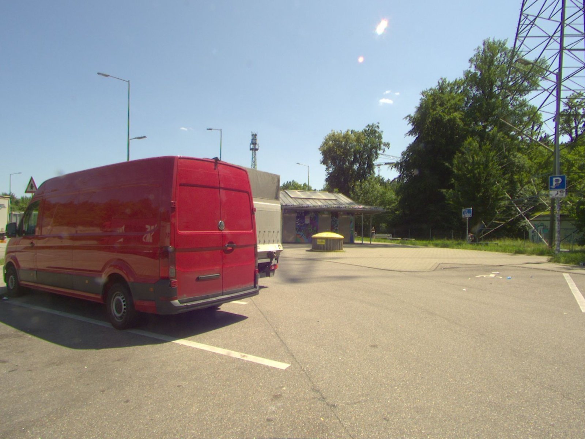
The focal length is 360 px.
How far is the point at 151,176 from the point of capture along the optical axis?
16.8 feet

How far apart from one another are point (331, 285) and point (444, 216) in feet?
145

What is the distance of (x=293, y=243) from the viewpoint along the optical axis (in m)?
27.7

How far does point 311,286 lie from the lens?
31.4 ft

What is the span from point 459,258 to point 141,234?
16.7m

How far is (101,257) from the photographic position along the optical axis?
18.4 ft

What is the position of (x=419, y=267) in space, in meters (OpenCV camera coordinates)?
(4.97, 1.83, 14.21)

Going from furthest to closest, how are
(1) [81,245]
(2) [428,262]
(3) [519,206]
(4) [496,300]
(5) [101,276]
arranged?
(3) [519,206] > (2) [428,262] > (4) [496,300] > (1) [81,245] > (5) [101,276]

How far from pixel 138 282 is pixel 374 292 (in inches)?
217

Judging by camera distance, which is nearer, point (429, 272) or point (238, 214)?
point (238, 214)

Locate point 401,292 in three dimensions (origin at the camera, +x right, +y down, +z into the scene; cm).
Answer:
(260, 168, 868)

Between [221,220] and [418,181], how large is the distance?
1943 inches

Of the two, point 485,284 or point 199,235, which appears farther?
point 485,284

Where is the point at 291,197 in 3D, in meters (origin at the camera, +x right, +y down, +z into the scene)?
(-0.10, -1.81, 30.34)

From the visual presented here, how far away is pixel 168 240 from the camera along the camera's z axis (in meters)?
4.82

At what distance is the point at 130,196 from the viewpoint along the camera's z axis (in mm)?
5374

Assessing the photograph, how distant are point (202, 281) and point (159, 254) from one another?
735mm

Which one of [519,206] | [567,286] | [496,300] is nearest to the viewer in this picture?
[496,300]

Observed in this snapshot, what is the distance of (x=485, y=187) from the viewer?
31.6m

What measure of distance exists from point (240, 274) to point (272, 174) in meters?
4.13

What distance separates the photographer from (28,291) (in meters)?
8.52

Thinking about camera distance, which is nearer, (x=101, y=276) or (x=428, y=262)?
(x=101, y=276)

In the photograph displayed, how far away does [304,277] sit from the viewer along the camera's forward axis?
447 inches
